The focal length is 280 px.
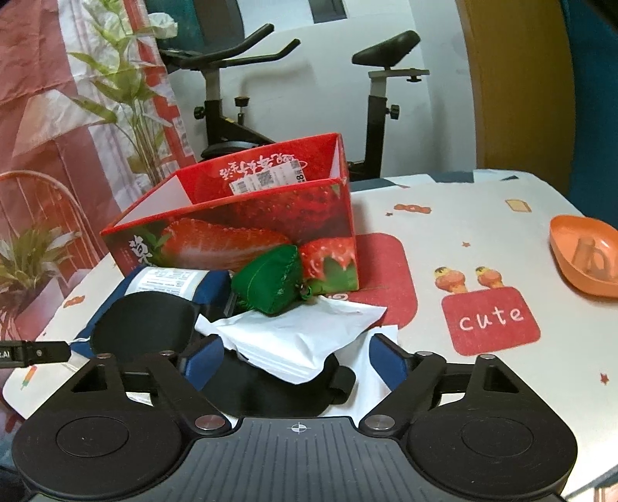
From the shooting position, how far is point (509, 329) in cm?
20.9

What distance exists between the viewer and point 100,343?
0.210 m

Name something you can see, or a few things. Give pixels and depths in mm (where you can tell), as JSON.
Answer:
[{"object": "green padded pouch", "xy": [270, 282], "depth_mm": 248}, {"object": "white tissue pack", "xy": [297, 340], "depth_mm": 201}, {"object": "orange dish", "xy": [583, 251]}]

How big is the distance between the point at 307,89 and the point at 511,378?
127.8cm

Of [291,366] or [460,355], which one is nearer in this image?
[291,366]

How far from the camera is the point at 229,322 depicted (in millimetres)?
234

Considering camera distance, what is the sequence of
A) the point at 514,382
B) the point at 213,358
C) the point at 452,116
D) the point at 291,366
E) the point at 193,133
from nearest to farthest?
the point at 514,382, the point at 213,358, the point at 291,366, the point at 452,116, the point at 193,133

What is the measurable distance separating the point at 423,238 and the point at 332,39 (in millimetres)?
1057

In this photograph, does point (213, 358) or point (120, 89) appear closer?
point (213, 358)

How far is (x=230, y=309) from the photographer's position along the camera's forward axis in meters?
0.264

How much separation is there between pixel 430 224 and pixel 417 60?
99.8cm

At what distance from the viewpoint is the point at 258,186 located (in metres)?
0.480

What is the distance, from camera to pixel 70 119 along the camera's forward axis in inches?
17.35

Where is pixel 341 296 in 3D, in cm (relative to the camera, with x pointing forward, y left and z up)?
(31.1, -5.0, -2.9)

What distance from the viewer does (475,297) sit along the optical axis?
25.4 cm

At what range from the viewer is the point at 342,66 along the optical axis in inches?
38.09

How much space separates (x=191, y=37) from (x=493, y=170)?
153.7 centimetres

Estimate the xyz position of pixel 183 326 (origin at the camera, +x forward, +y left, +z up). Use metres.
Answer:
(0.226, 0.094, -0.047)
